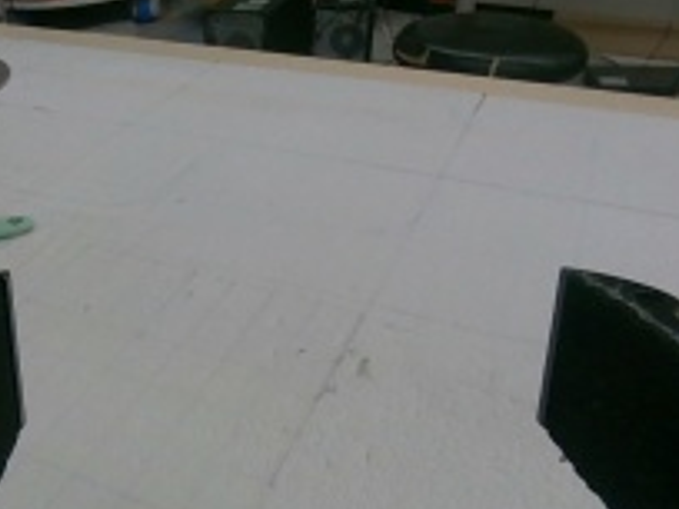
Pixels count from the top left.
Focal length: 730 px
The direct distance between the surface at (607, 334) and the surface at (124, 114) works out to 43.0 centimetres.
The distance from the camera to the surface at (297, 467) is 23.3 centimetres.
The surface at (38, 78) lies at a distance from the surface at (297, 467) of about 42.1 centimetres.
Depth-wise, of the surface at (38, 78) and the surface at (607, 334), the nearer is the surface at (607, 334).
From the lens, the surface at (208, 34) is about 187.2 centimetres away.
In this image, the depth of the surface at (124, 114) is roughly 47.4 centimetres.
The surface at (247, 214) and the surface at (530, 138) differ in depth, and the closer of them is the surface at (247, 214).
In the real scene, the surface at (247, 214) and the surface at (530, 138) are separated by 18.7 centimetres, point to point.
